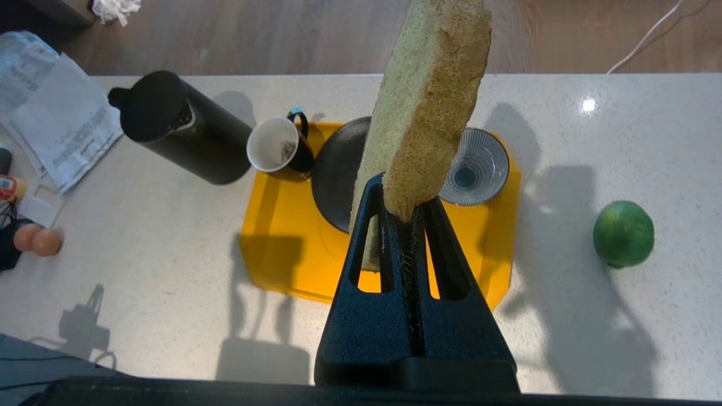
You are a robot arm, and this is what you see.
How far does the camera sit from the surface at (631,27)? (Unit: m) 1.449 meters
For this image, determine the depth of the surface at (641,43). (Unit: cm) 141.9 centimeters
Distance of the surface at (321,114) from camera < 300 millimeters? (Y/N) N
